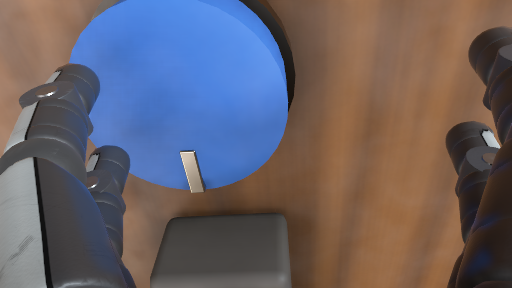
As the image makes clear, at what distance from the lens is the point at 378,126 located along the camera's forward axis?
0.210 m

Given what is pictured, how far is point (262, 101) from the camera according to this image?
15.1 cm

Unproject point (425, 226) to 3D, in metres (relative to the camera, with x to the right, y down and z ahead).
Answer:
(0.128, 0.062, 0.261)

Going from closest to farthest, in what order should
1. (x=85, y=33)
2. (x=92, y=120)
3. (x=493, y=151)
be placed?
(x=493, y=151)
(x=85, y=33)
(x=92, y=120)

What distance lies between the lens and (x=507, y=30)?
0.110 metres

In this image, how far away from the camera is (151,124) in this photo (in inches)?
6.29

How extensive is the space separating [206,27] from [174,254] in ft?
0.510

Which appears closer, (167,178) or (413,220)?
(167,178)

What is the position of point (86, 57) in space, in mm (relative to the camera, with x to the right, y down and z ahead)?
(-70, -36, 144)

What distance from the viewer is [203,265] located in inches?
8.65

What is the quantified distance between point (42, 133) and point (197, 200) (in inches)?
6.82

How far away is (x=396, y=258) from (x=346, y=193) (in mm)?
88

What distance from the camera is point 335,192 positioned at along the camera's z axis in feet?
0.798

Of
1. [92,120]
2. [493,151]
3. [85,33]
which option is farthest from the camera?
[92,120]

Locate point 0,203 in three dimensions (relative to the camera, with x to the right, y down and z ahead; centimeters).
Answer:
(-4.8, 1.1, 6.5)

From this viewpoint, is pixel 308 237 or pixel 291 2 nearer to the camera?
pixel 291 2

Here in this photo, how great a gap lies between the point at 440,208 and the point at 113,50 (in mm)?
235

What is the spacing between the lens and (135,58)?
141 mm

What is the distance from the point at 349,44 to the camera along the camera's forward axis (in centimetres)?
18.2

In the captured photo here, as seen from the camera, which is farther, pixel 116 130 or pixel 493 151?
pixel 116 130

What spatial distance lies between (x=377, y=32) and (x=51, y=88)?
149 millimetres

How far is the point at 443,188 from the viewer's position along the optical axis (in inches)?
9.36

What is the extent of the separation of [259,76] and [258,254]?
0.412 feet
